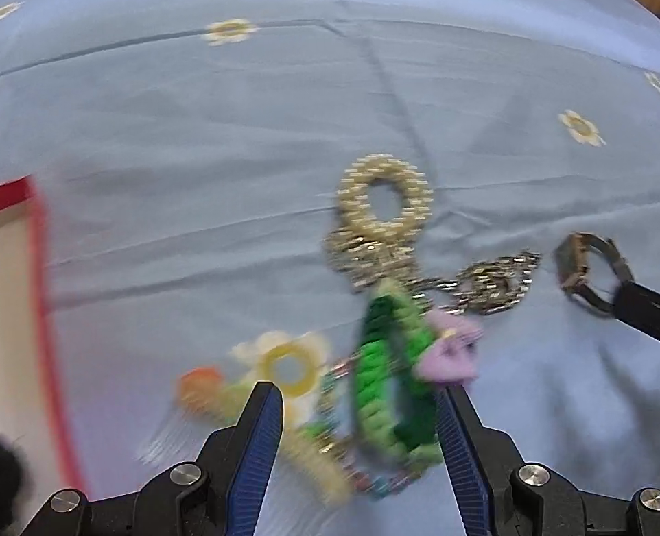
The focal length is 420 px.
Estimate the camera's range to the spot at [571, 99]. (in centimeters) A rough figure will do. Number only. 35
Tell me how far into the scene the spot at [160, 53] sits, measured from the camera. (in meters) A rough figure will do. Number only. 0.30
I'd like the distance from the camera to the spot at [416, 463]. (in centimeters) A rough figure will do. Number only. 17
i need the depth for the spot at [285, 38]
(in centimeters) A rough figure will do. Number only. 32
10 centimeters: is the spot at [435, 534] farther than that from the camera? Yep.
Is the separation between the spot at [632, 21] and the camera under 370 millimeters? Nope.
